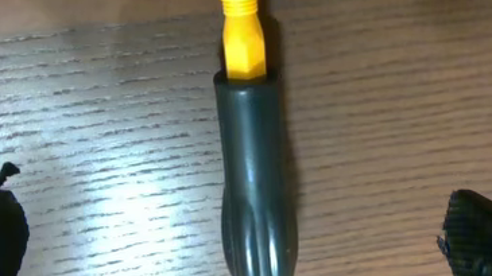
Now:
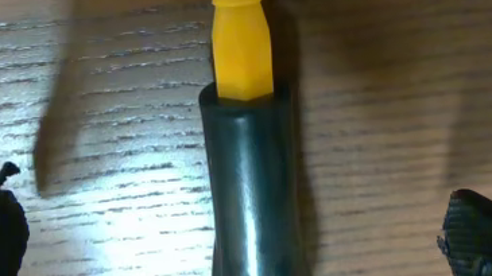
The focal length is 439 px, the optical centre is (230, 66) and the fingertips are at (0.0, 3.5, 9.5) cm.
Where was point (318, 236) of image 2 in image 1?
[298, 187]
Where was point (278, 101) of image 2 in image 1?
[269, 81]
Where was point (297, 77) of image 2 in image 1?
[281, 66]
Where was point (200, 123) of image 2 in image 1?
[212, 99]
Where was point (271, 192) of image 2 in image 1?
[266, 145]
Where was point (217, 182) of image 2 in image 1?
[226, 139]
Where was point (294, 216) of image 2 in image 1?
[282, 164]
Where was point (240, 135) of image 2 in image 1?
[243, 103]
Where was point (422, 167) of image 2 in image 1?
[372, 130]
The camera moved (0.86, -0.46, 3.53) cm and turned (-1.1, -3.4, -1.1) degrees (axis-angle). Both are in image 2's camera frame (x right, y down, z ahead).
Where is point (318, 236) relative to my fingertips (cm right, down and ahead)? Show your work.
Match in image 1: (298, 187)
Lens distortion: small
Without the rotation = (298, 187) rotated by (1.1, 3.4, 1.1) degrees = (322, 181)
Disparity in y = 181 - 236 = -55 px
Pixels from centre = 181 - 66 = 115 px
Depth = (focal length * move down - pixels from centre * move ahead) / disparity = (439 * (-0.46) - 115 * 3.53) / (-55) = (-201.94 - 405.95) / (-55) = -607.89 / (-55) = 11.1 cm
Right of the camera = (x - centre x) * depth / focal length = (318 - 230) * 11.1 / 439 = 2.2 cm
Down from the camera = (y - centre y) * depth / focal length = (236 - 66) * 11.1 / 439 = 4.3 cm
From the fingertips = (right, down, depth) - fingertips = (2.2, 4.3, 11.1) - (0.0, 3.5, 9.5) = (2.2, 0.8, 1.6) cm
Would the fingertips close on that exact spot? maybe
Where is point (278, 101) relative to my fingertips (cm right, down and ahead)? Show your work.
Match in image 1: (269, 81)
Lens distortion: small
Without the rotation = (269, 81) rotated by (1.1, 3.4, 1.1) degrees = (295, 74)
Disparity in y = 74 - 101 = -27 px
Pixels from centre = 74 - 66 = 8 px
Depth = (focal length * move down - pixels from centre * move ahead) / disparity = (439 * (-0.46) - 8 * 3.53) / (-27) = (-201.94 - 28.24) / (-27) = -230.18 / (-27) = 8.5 cm
Right of the camera = (x - centre x) * depth / focal length = (278 - 230) * 8.5 / 439 = 0.9 cm
Down from the camera = (y - centre y) * depth / focal length = (101 - 66) * 8.5 / 439 = 0.7 cm
From the fingertips = (right, down, depth) - fingertips = (0.9, 0.7, 8.5) - (0.0, 3.5, 9.5) = (0.9, -2.8, -1.0) cm
Would the fingertips close on that exact spot? no
